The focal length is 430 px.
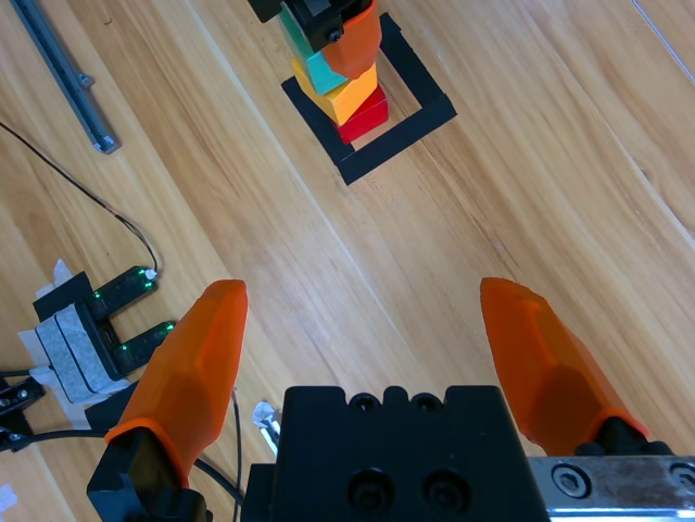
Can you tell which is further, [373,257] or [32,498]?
[32,498]

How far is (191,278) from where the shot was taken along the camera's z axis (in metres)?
0.352

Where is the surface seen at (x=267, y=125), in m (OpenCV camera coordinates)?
(-0.065, -0.118, 0.349)

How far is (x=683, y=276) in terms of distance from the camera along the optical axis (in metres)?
0.309

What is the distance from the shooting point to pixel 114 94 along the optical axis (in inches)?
14.36

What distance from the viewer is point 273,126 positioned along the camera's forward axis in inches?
13.71

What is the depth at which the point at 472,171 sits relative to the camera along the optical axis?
0.329 metres

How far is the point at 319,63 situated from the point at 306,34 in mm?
54

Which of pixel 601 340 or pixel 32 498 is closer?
pixel 601 340

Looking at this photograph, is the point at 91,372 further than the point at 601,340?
Yes

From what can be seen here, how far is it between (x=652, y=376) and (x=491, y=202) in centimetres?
17.3

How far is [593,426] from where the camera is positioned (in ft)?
0.302

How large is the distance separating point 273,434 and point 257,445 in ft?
0.079

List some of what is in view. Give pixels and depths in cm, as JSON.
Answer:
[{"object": "metal rail", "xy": [60, 76], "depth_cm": 35.4}, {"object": "green cube", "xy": [313, 67], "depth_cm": 22.2}, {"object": "red cube", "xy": [366, 114], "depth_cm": 30.7}, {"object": "yellow cube", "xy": [345, 97], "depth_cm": 27.4}, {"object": "black tape square", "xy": [418, 124], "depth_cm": 33.5}]

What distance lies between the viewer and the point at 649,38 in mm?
317

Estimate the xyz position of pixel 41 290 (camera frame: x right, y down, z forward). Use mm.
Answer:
(-266, 18, 366)

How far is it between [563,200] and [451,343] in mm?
137

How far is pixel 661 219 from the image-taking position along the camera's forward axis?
0.312 m
